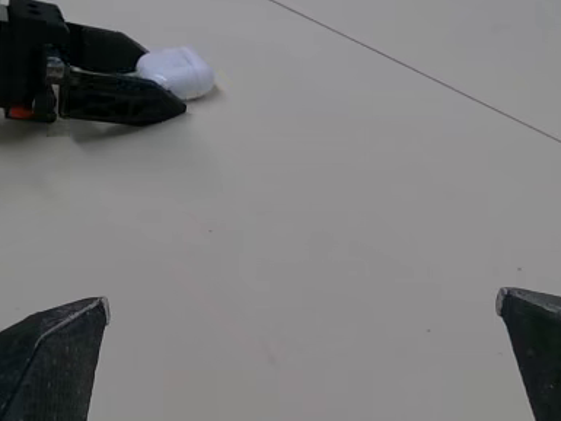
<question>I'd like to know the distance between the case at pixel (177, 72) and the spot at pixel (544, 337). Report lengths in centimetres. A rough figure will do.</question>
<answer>Looks like 31 centimetres.</answer>
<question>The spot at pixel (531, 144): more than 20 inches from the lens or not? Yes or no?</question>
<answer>no</answer>
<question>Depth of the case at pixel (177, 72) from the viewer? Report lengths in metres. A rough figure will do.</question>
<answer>0.36 metres from the camera.</answer>
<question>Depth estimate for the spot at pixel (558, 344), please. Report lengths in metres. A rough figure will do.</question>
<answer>It's roughly 0.08 metres from the lens.</answer>
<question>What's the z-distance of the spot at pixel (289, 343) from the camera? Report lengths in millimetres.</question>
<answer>It's roughly 213 millimetres from the lens.</answer>
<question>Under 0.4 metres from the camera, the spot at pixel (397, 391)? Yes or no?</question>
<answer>yes</answer>
